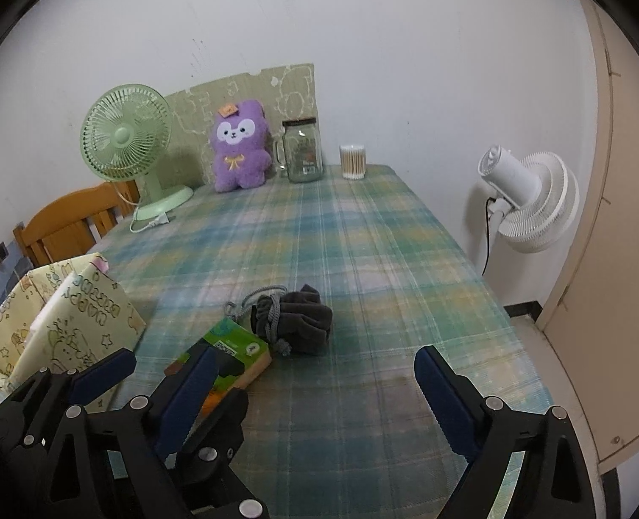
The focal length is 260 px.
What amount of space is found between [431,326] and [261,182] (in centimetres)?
48.7

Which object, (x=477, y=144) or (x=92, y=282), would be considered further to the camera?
(x=477, y=144)

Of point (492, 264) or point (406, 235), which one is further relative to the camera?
point (492, 264)

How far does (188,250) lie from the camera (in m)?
0.357

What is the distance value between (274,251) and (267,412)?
0.679 feet

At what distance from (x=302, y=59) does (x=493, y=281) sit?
1.027 m

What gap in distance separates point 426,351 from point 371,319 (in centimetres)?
11.9

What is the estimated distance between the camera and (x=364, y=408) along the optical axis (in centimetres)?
15.3

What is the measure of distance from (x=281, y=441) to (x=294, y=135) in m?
0.523

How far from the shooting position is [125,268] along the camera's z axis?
0.339 m

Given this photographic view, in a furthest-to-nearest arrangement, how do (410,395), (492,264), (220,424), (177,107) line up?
(492,264) > (177,107) > (410,395) > (220,424)

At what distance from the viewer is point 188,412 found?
2.84 inches

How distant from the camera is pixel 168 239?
400 millimetres

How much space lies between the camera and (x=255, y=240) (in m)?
0.358

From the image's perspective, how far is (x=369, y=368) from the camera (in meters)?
0.180

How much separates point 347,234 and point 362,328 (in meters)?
0.160

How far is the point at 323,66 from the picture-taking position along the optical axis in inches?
19.72

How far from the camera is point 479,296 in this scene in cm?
22.5

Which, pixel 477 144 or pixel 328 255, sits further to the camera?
pixel 477 144

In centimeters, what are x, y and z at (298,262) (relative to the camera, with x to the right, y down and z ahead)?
(-2.4, 0.3, 30.2)

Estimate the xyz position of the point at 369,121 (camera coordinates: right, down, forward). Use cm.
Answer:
(12.5, -34.7, 58.1)

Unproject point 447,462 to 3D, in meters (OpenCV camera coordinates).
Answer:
(0.081, 0.124, 0.110)

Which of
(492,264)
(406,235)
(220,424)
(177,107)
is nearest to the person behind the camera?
(220,424)
